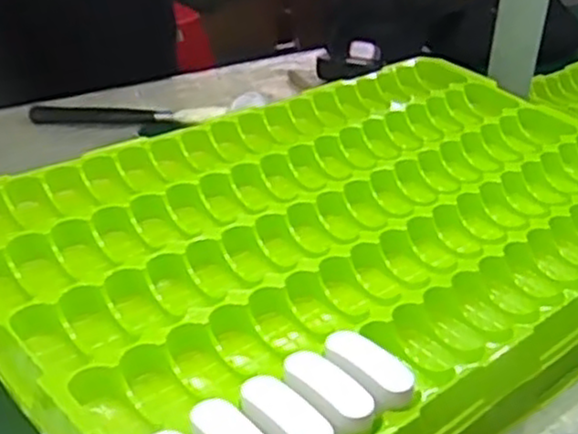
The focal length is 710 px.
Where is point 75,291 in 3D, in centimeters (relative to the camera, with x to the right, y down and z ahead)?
(-13.9, 5.1, 49.6)

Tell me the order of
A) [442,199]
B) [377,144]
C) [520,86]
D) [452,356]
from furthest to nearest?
1. [520,86]
2. [377,144]
3. [442,199]
4. [452,356]

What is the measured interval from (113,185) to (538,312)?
37.4 centimetres

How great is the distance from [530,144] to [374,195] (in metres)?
0.203

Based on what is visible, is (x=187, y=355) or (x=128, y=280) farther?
(x=128, y=280)

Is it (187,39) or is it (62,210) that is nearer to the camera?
(62,210)

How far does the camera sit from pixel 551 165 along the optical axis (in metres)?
0.676

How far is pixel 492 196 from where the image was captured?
627 millimetres

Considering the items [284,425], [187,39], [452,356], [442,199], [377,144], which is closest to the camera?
[284,425]

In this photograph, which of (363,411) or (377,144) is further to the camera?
(377,144)

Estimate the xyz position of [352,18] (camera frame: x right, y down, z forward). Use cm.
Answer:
(9.6, -28.1, 106.2)

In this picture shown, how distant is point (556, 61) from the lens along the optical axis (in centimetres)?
112.9

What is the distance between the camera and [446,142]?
2.288 feet

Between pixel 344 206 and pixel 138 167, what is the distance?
0.184 meters

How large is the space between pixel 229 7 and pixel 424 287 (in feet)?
6.780

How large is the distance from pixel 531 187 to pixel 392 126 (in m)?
0.164

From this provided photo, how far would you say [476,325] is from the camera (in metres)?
0.490

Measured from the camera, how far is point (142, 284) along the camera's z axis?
51.7cm

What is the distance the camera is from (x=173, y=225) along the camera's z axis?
59.9 cm

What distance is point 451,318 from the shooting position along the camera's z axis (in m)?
0.497

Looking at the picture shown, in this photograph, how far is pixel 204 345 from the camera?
46.4 centimetres

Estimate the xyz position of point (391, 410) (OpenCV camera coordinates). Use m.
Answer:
(0.058, 0.111, 0.395)

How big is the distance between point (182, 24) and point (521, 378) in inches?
74.28
